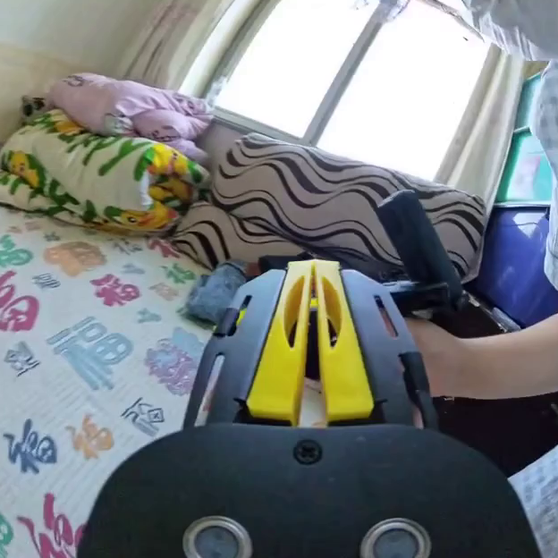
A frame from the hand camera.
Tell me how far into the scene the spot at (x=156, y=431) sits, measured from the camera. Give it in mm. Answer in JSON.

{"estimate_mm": 364}

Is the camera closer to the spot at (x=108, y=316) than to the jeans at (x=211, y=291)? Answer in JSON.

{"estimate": true}

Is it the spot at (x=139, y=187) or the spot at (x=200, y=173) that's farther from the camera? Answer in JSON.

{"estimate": "spot at (x=200, y=173)"}

